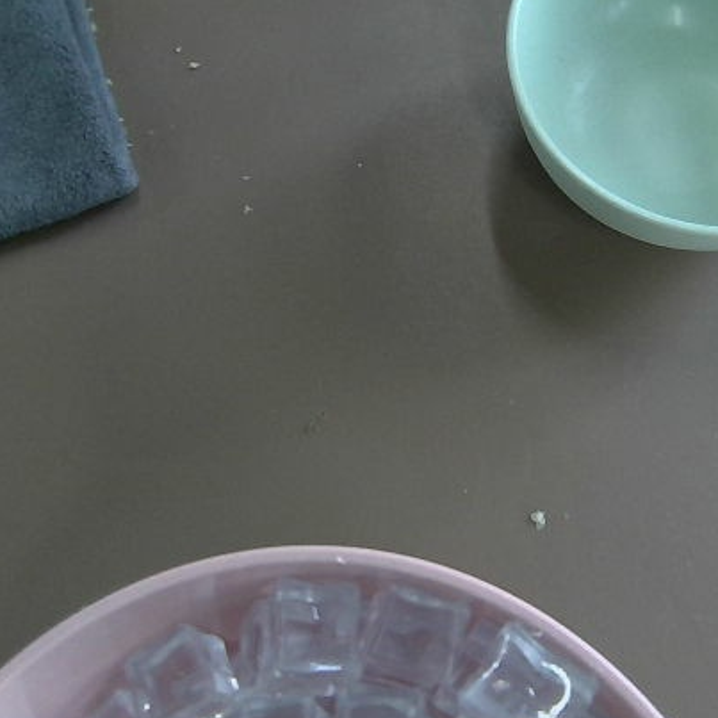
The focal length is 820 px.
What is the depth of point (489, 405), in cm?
29.3
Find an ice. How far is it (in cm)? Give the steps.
Pixel: (414, 628)
Endpoints: (365, 626), (454, 650)
Apparent span = √((454 − 365)² + (650 − 626)²) = 92 px
Physical span ≈ 2.2 cm
Depth = focal length × physical span / apparent span = 820 × 2.2 / 92 = 19.6 cm
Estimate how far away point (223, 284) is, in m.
0.308
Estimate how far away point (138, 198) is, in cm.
31.8
